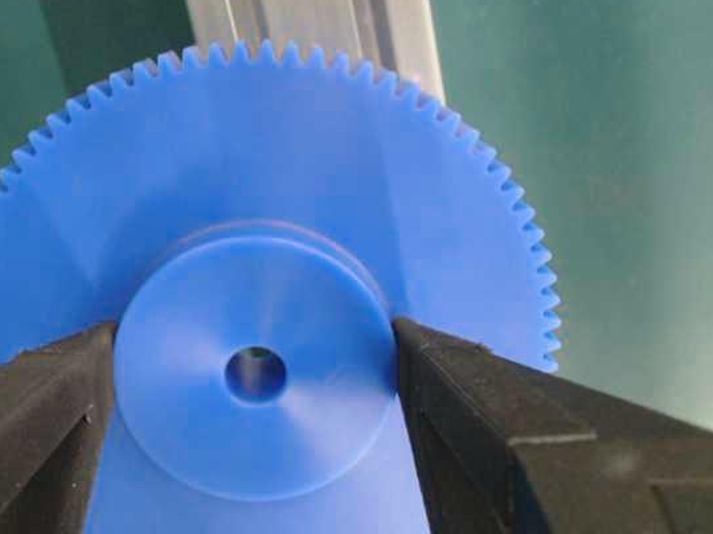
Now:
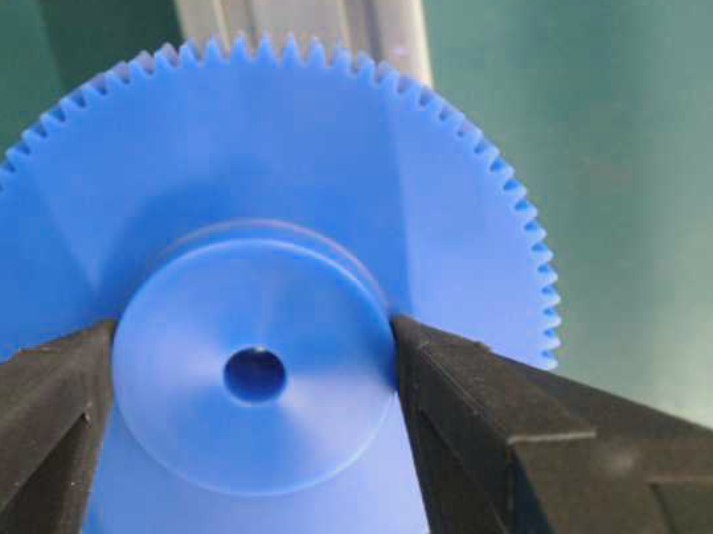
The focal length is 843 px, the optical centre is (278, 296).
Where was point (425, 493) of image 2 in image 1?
on the gripper
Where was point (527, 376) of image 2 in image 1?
on the gripper
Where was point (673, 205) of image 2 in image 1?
out of view
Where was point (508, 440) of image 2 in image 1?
on the gripper
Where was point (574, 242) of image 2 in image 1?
[661, 266]
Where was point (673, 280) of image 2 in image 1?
out of view
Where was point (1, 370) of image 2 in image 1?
on the gripper
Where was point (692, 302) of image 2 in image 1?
out of view
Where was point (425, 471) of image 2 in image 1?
on the gripper
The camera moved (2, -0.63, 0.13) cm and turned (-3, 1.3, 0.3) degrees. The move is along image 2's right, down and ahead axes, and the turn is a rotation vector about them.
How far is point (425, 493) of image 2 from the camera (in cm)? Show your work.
Match in image 1: it moves with the camera, so can't triangulate
Depth by eye ≈ 14.3 cm
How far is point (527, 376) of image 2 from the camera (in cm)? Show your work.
Match in image 1: it moves with the camera, so can't triangulate
Depth by eye ≈ 12.0 cm
